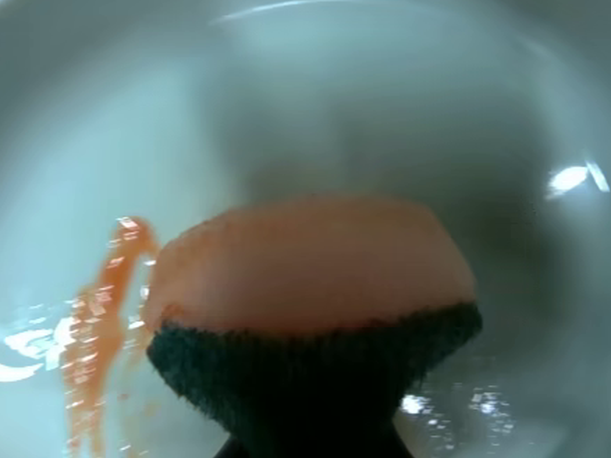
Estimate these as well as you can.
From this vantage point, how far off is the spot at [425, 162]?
9.1 centimetres
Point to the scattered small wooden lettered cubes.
I can't see the scattered small wooden lettered cubes here.
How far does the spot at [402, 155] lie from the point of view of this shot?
8.9 centimetres
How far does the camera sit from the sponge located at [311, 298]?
7.3 centimetres
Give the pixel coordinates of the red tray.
I can't tell, because I don't see any red tray.
